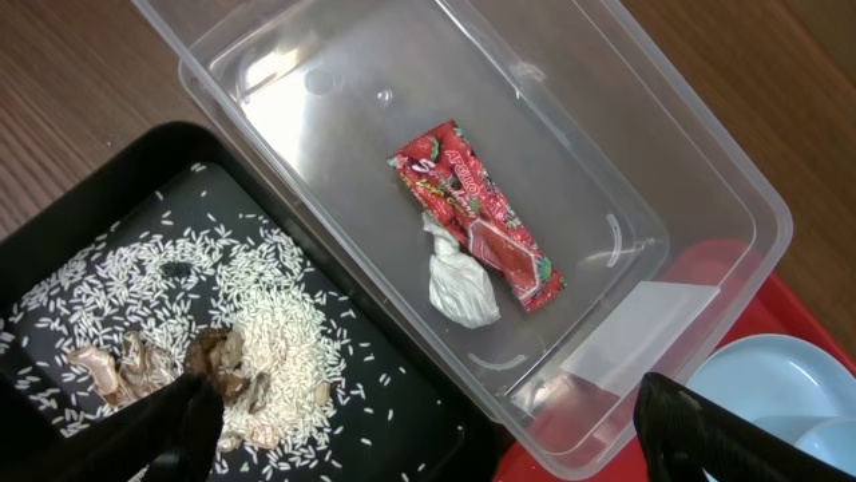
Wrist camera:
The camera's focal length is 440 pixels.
Operator: If a hand at the photo's centre reaches for the red serving tray at (777, 313), does it go left or right?
Robot: right
Operator: A person stands in front of the camera, facing it. Which of their hands, right or left, is nearer to the red serving tray at (777, 313)?
Robot: left
